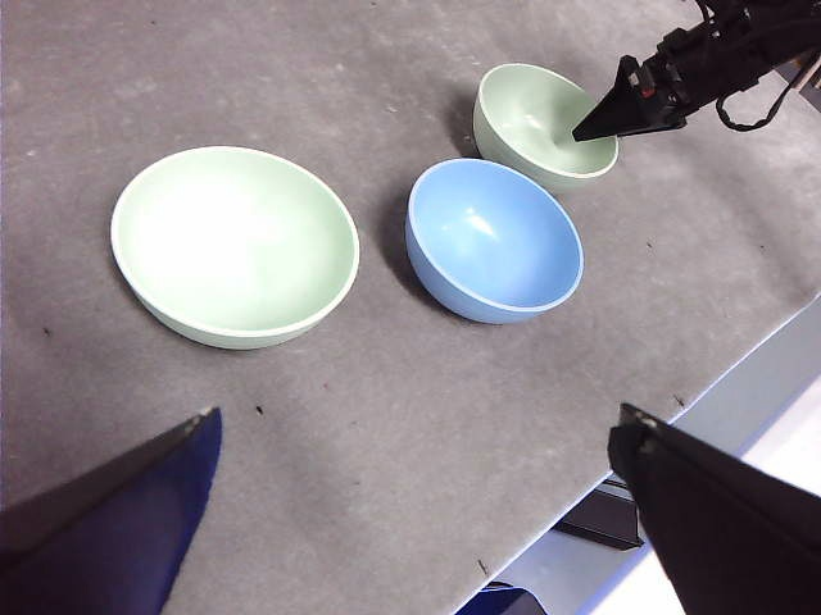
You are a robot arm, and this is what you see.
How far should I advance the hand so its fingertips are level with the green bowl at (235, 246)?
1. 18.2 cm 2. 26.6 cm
2
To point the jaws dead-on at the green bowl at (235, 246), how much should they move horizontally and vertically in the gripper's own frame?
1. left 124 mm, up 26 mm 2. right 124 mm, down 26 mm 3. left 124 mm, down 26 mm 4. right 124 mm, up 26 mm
3
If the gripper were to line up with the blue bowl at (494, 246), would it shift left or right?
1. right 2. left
1
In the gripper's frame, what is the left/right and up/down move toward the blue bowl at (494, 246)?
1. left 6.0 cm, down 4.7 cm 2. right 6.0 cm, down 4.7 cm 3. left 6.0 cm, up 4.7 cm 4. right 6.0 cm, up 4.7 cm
2
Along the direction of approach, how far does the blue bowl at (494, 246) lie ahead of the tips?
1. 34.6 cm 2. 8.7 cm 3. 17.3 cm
1
